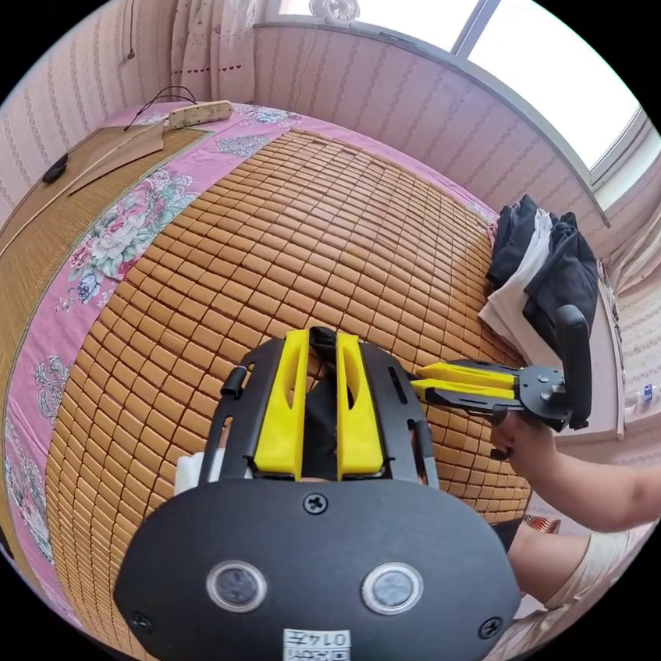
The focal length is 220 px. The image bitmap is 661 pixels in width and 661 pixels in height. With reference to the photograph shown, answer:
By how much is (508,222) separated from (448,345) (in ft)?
1.332

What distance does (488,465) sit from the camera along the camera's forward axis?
1.009 feet

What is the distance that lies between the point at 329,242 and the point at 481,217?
573 mm

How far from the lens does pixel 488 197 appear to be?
3.427 ft

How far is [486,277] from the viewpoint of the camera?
1.381ft

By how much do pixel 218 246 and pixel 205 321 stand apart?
0.451ft

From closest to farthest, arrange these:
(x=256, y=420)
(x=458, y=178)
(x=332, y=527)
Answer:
(x=332, y=527) → (x=256, y=420) → (x=458, y=178)

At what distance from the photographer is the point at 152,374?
0.245 metres

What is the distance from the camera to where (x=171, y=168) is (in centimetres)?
37.3

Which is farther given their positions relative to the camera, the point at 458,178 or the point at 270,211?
the point at 458,178

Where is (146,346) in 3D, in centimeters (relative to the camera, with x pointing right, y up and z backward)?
(-26.9, -2.2, -25.4)

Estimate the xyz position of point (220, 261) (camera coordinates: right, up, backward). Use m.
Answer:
(-0.179, 0.112, -0.322)

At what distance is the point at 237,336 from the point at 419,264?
363mm

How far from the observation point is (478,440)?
1.055 ft

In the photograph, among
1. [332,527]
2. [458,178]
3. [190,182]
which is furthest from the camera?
[458,178]

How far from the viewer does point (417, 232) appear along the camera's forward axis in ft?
1.476

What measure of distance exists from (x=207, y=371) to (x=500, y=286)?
54.1 cm

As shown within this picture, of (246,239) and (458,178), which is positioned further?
(458,178)

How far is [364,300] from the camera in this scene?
35.7 centimetres

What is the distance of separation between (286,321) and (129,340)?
250 millimetres

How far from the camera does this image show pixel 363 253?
0.389 meters

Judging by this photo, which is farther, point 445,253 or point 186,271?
point 445,253

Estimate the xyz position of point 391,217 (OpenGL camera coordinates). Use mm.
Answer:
(137, 252, -446)
